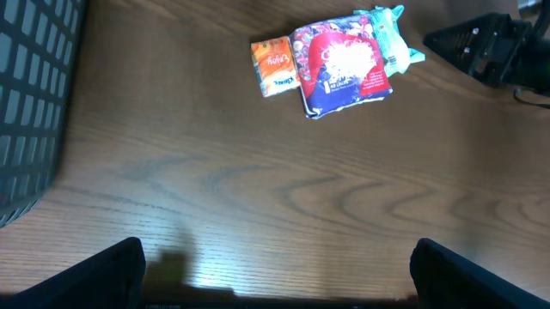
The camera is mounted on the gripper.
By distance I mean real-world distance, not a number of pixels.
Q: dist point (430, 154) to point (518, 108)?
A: 9.3 inches
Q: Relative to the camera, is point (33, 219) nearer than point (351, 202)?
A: yes
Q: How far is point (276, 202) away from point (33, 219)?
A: 12.3 inches
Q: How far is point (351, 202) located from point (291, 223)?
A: 4.2 inches
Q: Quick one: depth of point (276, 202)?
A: 16.8 inches
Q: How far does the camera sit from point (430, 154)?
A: 19.7 inches
